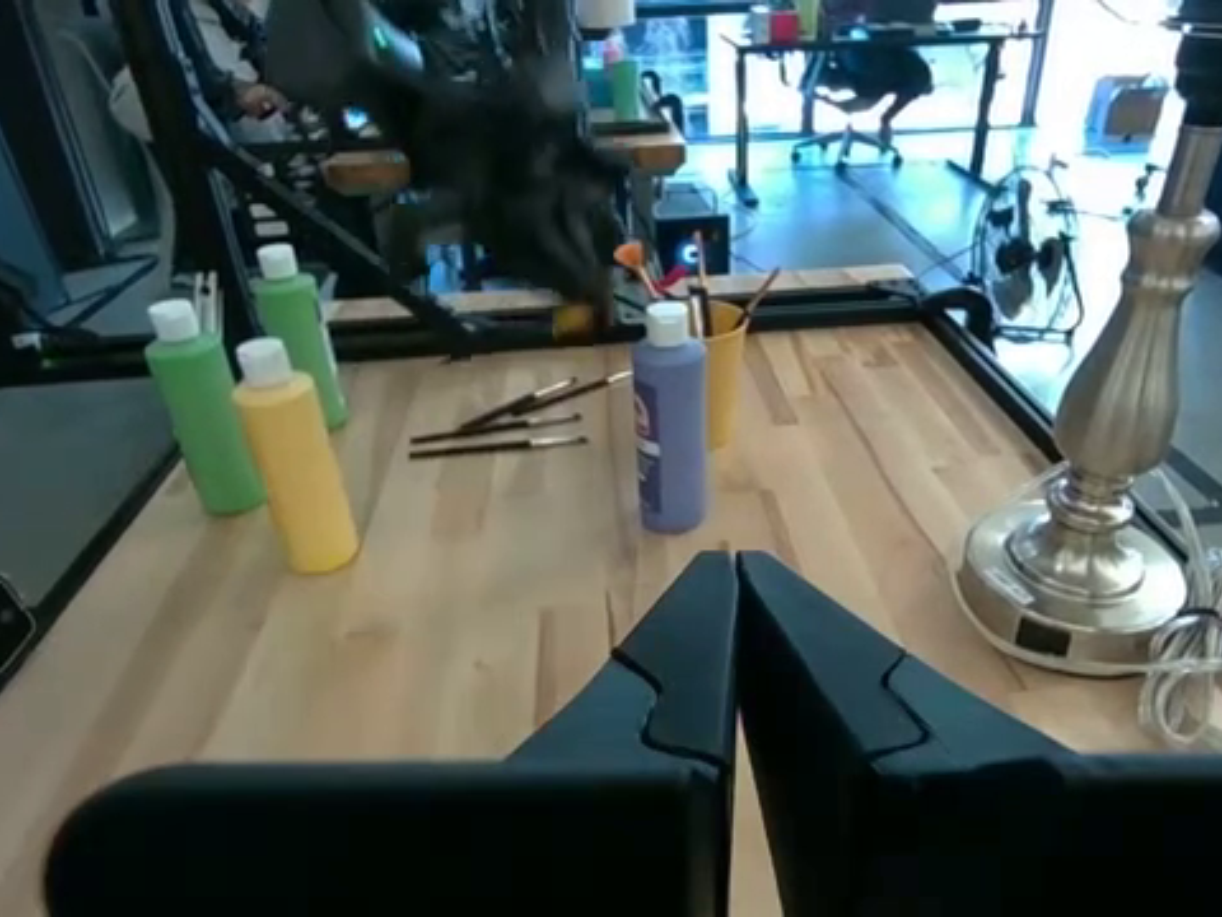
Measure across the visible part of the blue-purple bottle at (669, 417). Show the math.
True span ~ 4.7 cm
Edge pixels: (635, 419), (703, 416)
Span in pixels = sqrt((703 - 635)**2 + (419 - 416)**2) = 68 px
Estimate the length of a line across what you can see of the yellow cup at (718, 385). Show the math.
True span ~ 12.0 cm
Edge pixels: (711, 449), (729, 305)
Span in pixels = sqrt((729 - 711)**2 + (449 - 305)**2) = 145 px
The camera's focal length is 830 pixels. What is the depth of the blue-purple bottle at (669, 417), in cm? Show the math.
Distance from the camera = focal length * true span / span in pixels = 830 * 4.7 / 68 = 57.4 cm
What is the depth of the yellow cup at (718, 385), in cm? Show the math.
Distance from the camera = focal length * true span / span in pixels = 830 * 12.0 / 145 = 68.7 cm
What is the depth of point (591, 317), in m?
0.879
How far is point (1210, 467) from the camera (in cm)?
212.0
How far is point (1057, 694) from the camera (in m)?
0.460
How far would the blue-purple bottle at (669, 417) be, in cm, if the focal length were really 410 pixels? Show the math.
Distance from the camera = focal length * true span / span in pixels = 410 * 4.7 / 68 = 28.3 cm
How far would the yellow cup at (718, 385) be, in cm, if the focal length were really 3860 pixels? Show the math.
Distance from the camera = focal length * true span / span in pixels = 3860 * 12.0 / 145 = 319.4 cm
